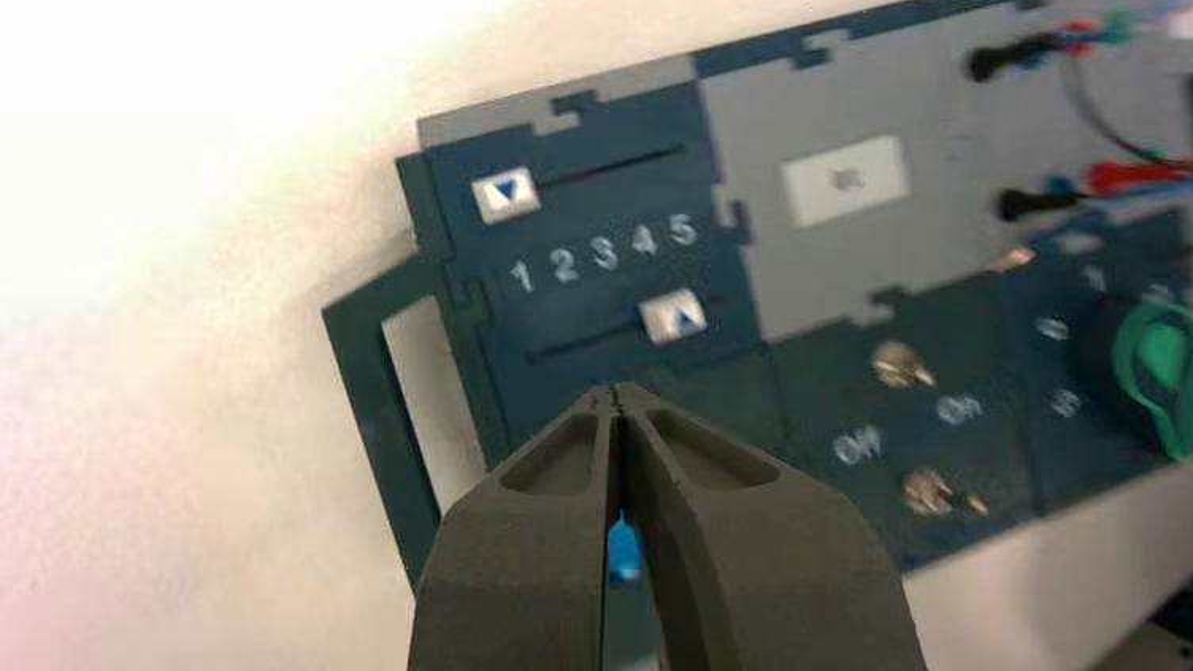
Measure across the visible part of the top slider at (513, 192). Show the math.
Real span ≈ 2.0 cm
Opposite edges: (478, 204), (535, 185)
Span in the image = √((535 - 478)² + (204 - 185)²) = 60 px
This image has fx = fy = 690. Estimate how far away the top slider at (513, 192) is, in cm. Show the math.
Distance from the camera = focal length · real span / span in the image = 690 · 2.0 / 60 = 23.0 cm
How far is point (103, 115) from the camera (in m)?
0.287
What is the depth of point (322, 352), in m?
0.308
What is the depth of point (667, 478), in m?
0.093
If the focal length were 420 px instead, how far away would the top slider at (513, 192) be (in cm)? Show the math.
Distance from the camera = focal length · real span / span in the image = 420 · 2.0 / 60 = 14.0 cm
